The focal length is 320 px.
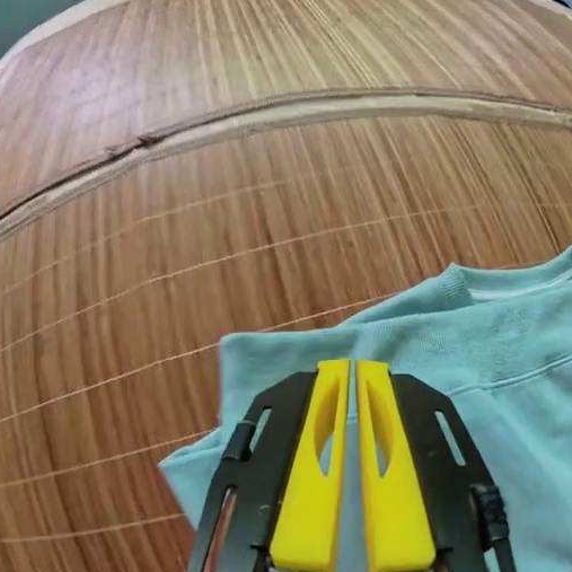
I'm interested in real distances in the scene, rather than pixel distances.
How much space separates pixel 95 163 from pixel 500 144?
1.473 feet

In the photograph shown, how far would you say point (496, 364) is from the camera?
195 millimetres

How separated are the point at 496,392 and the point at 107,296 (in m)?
0.32

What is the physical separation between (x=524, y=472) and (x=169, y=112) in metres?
0.48

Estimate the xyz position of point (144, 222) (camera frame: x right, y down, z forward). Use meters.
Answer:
(-0.127, -0.061, 0.281)

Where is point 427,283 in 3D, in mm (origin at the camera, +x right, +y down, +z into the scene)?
(106, -5, 228)

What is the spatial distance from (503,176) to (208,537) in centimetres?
38.8

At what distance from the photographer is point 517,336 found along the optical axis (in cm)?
20.3

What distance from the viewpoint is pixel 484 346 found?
203mm

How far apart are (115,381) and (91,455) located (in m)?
0.06

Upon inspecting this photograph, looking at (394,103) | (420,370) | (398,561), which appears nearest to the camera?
(398,561)

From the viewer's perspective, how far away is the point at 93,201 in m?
0.30

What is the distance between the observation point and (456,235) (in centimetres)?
26.2

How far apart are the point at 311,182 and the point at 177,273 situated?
0.452ft

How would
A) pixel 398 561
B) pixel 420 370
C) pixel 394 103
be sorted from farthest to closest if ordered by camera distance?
pixel 394 103 → pixel 420 370 → pixel 398 561

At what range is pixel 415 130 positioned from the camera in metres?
0.31

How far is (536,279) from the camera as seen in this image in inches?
9.28

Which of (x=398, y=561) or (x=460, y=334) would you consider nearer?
(x=398, y=561)

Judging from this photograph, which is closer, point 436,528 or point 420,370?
point 436,528

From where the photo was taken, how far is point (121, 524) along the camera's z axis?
0.628ft

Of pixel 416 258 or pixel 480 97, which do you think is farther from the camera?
pixel 480 97

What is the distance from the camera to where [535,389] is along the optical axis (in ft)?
0.60

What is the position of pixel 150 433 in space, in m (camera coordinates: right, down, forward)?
(-0.108, 0.104, 0.217)
